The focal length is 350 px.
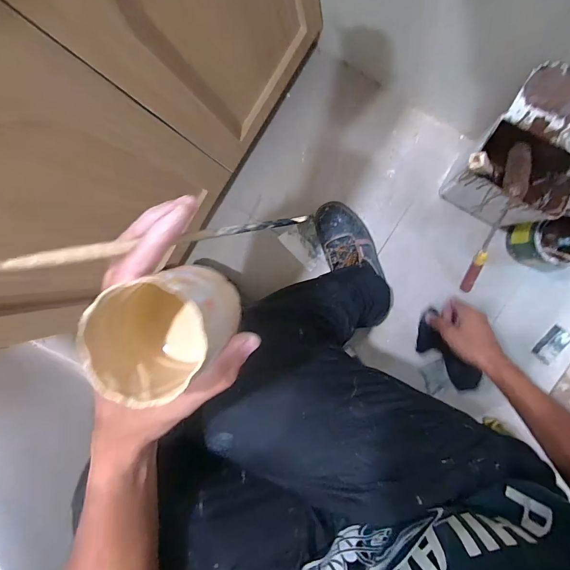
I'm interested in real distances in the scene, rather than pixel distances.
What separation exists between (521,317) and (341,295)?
468mm

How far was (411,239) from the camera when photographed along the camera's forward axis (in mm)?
759

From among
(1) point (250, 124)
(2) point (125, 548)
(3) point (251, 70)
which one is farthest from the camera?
(1) point (250, 124)

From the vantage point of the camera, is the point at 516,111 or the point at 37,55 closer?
the point at 37,55

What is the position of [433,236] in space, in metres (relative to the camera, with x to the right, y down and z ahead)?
(0.338, -0.112, 0.747)

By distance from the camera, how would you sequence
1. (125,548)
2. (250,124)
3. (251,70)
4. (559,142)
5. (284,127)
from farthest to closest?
(284,127) → (250,124) → (251,70) → (559,142) → (125,548)

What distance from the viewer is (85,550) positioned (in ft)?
0.898

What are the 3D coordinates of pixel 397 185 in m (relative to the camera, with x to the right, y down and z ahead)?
(0.257, -0.228, 0.758)

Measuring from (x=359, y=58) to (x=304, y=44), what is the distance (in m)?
0.156

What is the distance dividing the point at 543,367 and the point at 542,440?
38.5 centimetres

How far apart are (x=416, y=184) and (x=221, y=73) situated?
0.458 metres

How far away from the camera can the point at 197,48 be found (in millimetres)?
477

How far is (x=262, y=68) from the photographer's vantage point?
2.020 ft

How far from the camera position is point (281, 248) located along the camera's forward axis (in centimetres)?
81.8

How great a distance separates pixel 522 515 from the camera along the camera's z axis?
275mm

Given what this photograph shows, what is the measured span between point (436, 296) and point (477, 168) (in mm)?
353

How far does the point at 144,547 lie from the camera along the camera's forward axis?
11.61 inches

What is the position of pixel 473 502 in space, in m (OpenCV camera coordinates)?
(0.190, 0.217, 0.335)

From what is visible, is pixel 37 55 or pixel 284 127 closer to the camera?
pixel 37 55

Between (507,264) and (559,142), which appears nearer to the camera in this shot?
(559,142)

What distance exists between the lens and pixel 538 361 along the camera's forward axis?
2.339 ft

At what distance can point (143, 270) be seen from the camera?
8.26 inches

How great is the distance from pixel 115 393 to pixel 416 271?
69.7 centimetres
